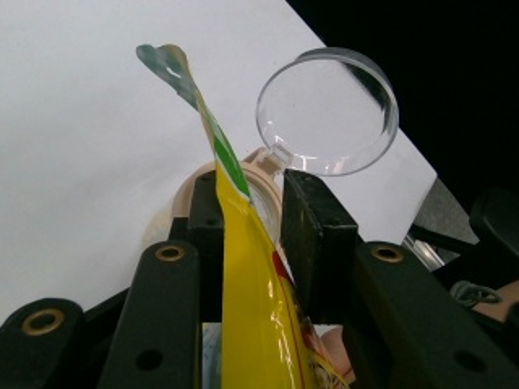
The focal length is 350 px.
required jaw opening for the lid at (326, 106)	7.8 centimetres
camera range to the lid at (326, 106)	20.3 centimetres
